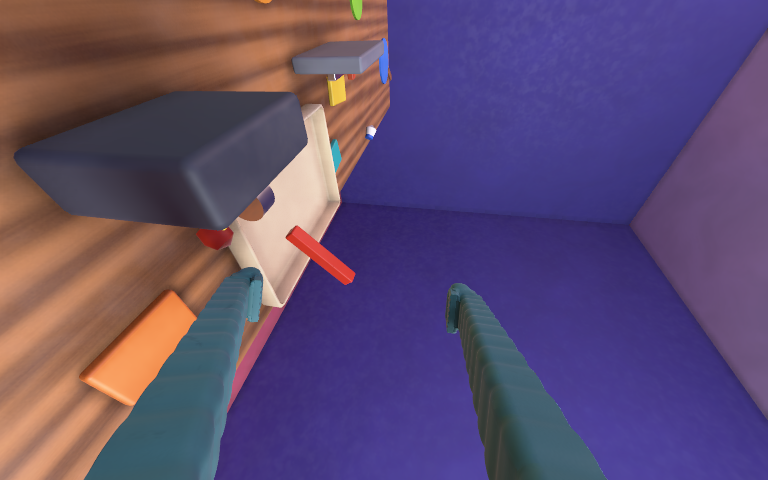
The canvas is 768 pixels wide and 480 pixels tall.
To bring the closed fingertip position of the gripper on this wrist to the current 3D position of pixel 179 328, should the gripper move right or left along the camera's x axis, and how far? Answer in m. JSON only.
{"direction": "left", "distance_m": 0.185}

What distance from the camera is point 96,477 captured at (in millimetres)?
56

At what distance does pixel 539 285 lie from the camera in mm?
2023

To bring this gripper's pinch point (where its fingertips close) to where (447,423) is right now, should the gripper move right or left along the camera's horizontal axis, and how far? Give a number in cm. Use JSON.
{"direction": "right", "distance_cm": 35.3}

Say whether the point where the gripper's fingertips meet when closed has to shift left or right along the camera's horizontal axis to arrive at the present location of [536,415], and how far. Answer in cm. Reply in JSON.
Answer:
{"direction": "right", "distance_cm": 7.8}

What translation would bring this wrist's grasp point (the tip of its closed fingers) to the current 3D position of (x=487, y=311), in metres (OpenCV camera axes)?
(0.110, -0.005, -0.078)

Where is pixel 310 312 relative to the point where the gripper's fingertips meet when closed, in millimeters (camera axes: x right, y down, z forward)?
(-489, 450, 1646)

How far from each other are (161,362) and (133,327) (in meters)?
0.050

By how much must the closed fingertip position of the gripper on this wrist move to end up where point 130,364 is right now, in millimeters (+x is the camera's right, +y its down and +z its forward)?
(-195, 49, -53)

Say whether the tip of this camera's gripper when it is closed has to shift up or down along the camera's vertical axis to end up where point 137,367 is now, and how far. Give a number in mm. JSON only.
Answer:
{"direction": "down", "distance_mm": 54}

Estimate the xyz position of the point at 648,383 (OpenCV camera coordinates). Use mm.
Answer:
(1444, 783, 1505)

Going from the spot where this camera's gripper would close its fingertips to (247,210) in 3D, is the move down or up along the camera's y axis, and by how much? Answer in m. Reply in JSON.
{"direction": "up", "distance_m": 0.087}

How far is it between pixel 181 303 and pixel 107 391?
0.085m

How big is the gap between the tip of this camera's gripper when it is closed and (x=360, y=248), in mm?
2115

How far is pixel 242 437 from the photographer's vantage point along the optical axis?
140.6 centimetres

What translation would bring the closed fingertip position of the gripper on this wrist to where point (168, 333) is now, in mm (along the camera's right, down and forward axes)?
(-187, 32, -20)

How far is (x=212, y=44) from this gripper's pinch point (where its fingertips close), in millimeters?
323

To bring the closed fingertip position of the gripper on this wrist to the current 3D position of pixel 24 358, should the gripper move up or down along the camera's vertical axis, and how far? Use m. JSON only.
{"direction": "down", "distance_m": 0.019}

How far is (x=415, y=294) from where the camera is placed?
6.610 ft

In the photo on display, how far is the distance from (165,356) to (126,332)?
49 millimetres
